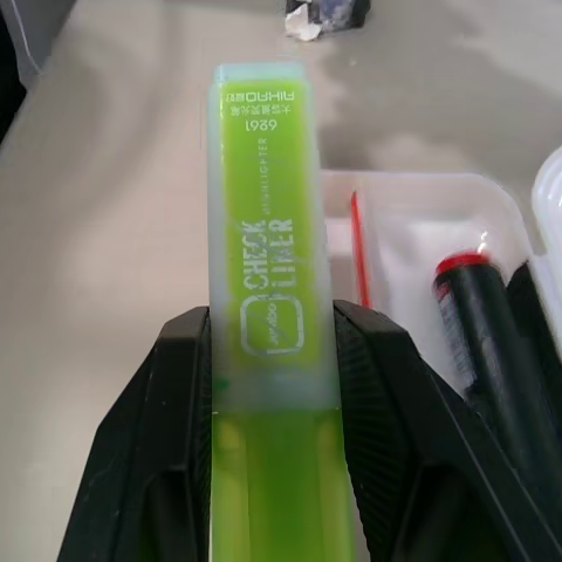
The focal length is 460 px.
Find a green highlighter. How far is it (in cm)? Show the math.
Position in the image: (271, 269)
Opposite edges: (213, 313), (332, 312)
Apparent size = √((332 − 213)² + (313 − 312)²) = 119 px
True size ≈ 2.3 cm
Distance = focal length × true size / apparent size = 460 × 2.3 / 119 = 8.9 cm
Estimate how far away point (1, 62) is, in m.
0.792
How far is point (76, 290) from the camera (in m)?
0.161
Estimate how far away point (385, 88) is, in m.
0.207
